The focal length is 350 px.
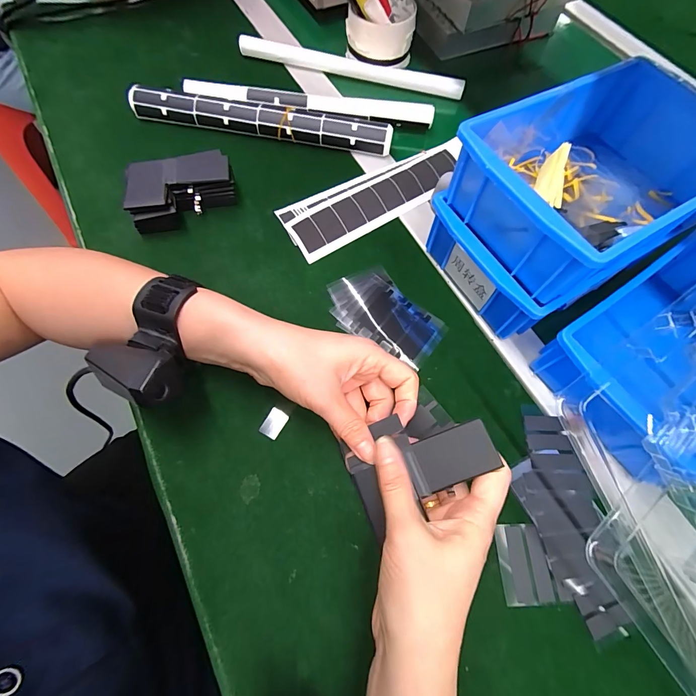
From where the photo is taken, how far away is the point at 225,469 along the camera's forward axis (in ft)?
0.884

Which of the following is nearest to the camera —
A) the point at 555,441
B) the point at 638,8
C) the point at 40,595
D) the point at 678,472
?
the point at 40,595

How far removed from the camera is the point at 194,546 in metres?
0.249

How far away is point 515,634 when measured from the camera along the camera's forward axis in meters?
0.237

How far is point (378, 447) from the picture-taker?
232mm

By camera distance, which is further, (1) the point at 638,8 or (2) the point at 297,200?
(1) the point at 638,8

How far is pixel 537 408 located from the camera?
0.298 metres

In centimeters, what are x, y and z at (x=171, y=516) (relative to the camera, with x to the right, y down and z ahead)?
(-12.8, 12.2, 25.6)

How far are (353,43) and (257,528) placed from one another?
1.859ft

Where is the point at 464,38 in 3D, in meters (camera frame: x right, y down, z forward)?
(0.159, -0.423, 0.480)

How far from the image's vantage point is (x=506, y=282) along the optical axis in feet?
0.889

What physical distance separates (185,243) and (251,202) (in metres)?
0.082

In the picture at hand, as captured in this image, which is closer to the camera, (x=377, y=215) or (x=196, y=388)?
(x=196, y=388)

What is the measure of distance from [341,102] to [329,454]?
0.397 metres

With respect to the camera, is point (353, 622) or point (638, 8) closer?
point (353, 622)

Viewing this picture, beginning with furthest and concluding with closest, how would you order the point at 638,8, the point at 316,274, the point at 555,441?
the point at 638,8, the point at 316,274, the point at 555,441

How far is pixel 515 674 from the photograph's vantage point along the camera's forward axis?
0.753ft

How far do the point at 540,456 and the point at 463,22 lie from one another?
0.532 metres

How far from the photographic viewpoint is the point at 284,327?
23.8 centimetres

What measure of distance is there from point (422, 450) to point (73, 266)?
28.9cm

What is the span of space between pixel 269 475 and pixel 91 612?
121 mm

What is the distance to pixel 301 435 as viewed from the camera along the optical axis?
0.926ft

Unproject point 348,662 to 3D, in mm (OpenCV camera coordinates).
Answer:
(0, 203, 228)
